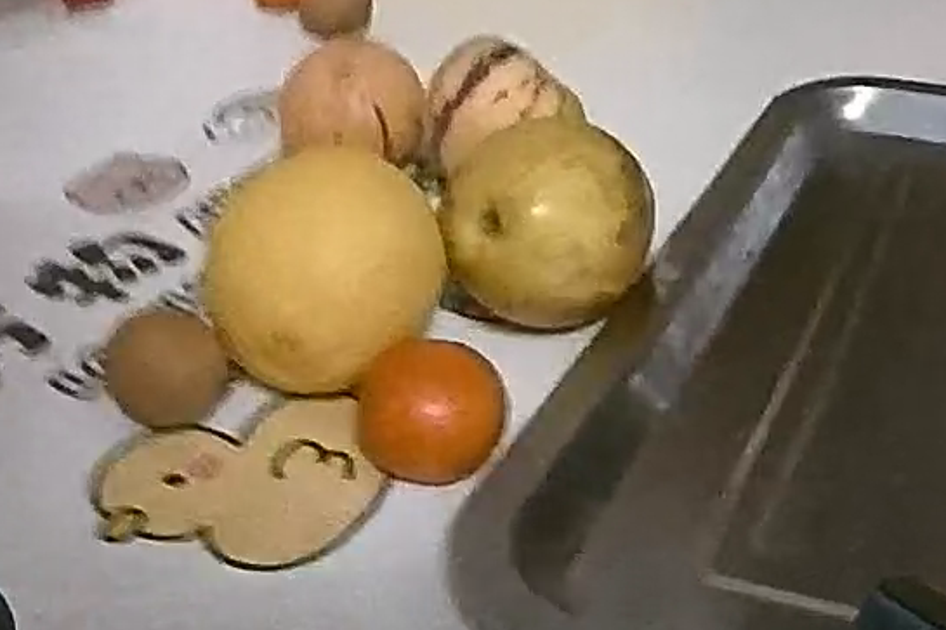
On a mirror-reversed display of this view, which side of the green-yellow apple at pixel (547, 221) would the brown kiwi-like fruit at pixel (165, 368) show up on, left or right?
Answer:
Right
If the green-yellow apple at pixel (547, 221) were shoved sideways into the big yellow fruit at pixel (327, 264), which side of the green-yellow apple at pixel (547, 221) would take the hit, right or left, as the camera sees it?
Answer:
Left
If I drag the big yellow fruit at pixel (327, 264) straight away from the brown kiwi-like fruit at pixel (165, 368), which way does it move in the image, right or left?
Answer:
Right
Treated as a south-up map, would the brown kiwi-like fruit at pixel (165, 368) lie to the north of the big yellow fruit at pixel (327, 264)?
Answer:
Yes
